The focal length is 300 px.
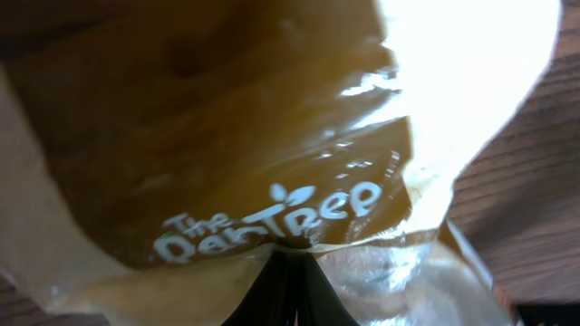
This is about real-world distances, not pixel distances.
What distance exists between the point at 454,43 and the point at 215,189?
0.100 metres

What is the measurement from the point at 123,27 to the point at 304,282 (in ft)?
0.268

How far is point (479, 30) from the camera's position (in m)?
0.106

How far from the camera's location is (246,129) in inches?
3.76

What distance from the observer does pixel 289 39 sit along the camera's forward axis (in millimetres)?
89

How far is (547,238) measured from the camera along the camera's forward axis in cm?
18.1

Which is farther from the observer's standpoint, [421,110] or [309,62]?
[421,110]

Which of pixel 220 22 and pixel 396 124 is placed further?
pixel 396 124

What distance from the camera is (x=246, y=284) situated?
0.115 metres

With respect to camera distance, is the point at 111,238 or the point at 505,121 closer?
the point at 111,238

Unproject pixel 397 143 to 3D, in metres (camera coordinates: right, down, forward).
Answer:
(0.042, -0.008, 0.116)

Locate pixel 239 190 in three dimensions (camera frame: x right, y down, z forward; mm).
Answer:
(-18, 9, 102)

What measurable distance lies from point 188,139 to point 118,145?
21mm

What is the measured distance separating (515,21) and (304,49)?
8.3 cm

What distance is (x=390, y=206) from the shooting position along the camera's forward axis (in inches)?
4.94

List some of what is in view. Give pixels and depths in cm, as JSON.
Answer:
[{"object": "bag", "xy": [227, 136], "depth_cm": 9.5}]

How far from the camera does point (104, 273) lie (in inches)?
4.40

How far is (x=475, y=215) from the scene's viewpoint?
0.478ft
